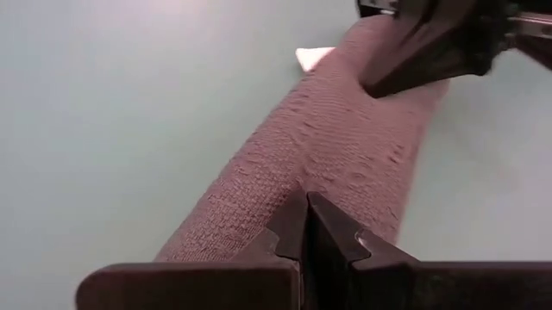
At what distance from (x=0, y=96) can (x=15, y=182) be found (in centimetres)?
4.0

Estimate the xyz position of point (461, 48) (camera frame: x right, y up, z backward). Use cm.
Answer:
(11.5, 6.9, -17.4)

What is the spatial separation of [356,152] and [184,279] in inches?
4.15

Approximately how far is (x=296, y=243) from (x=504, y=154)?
0.170m

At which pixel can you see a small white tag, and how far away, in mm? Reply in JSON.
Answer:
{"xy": [312, 57], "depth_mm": 162}

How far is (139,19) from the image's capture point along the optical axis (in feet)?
0.485

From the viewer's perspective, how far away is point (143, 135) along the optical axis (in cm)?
11.7

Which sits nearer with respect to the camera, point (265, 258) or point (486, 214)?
point (265, 258)

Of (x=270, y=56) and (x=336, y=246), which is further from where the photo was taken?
(x=270, y=56)

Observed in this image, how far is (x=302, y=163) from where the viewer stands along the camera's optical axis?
0.117 m

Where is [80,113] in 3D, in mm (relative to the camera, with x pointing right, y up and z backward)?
(-83, 19, -115)

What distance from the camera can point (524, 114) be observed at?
0.195 m

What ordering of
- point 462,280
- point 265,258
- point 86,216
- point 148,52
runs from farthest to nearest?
1. point 148,52
2. point 86,216
3. point 265,258
4. point 462,280

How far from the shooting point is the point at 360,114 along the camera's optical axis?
5.59 inches

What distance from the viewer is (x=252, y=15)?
17.2 centimetres

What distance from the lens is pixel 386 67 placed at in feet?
0.529

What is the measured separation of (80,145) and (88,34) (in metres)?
0.063

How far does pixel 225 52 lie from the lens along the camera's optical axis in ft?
0.496
